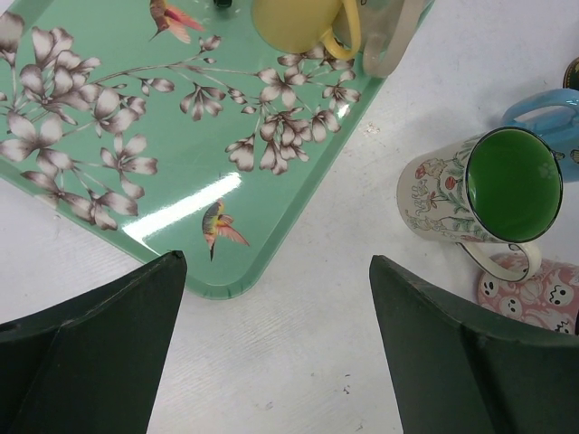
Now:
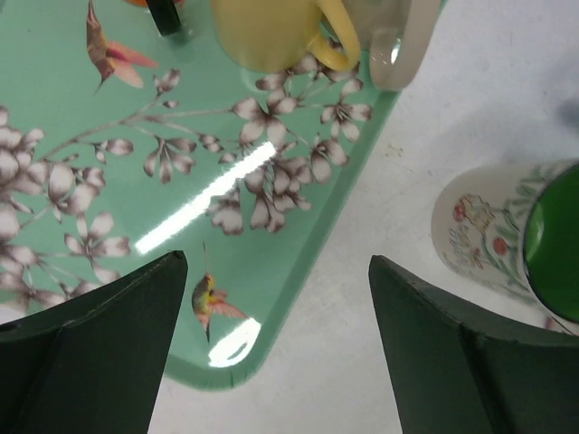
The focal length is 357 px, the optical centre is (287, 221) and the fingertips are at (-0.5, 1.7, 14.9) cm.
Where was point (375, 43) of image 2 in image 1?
[369, 44]
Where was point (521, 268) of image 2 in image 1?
[464, 194]
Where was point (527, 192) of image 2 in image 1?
[469, 145]
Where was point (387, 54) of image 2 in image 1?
[377, 53]
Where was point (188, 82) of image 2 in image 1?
[226, 47]
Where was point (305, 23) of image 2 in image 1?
[322, 21]
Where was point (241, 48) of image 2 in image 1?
[270, 31]
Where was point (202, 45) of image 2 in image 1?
[240, 23]
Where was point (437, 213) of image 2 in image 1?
[401, 181]
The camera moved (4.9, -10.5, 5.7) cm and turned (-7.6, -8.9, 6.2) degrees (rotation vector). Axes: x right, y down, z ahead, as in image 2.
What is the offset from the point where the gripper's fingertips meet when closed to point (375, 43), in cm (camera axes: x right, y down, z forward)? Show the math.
In image 1: (369, 44)
Lens distortion: small
Without the rotation = (369, 44) rotated by (7.6, 8.9, -6.2) degrees = (414, -43)
Parallax in y = -43 - 43 = -86 px
Pixels from centre = -43 - 221 = -264 px
Depth = (focal length * move down - pixels from centre * move ahead) / parallax = (357 * (-10.5) - (-264) * 5.7) / (-86) = (-3748.5 - (-1504.8)) / (-86) = -2243.7 / (-86) = 26.1 cm
Right of the camera = (x - centre x) * depth / focal length = (375 - 287) * 26.1 / 357 = 6.4 cm
Down from the camera = (y - centre y) * depth / focal length = (43 - 221) * 26.1 / 357 = -13.0 cm
Offset = (right, down, depth) - fingertips = (6.4, -13.0, 26.1) - (-0.5, 1.7, 14.9) = (6.9, -14.7, 11.2) cm
Would closing now pinch that exact spot? no
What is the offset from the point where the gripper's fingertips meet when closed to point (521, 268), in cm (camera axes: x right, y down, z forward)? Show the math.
In image 1: (464, 194)
Lens distortion: small
Without the rotation = (464, 194) rotated by (7.6, 8.9, -6.2) degrees = (538, 116)
Parallax in y = 116 - 268 = -152 px
Pixels from centre = 116 - 221 = -105 px
Depth = (focal length * move down - pixels from centre * move ahead) / parallax = (357 * (-10.5) - (-105) * 5.7) / (-152) = (-3748.5 - (-598.5)) / (-152) = -3150 / (-152) = 20.7 cm
Right of the camera ≈ 13.8 cm
Down from the camera ≈ 2.8 cm
Offset = (right, down, depth) - fingertips = (13.8, 2.8, 20.7) - (-0.5, 1.7, 14.9) = (14.3, 1.1, 5.8) cm
Would closing now pinch that exact spot? no
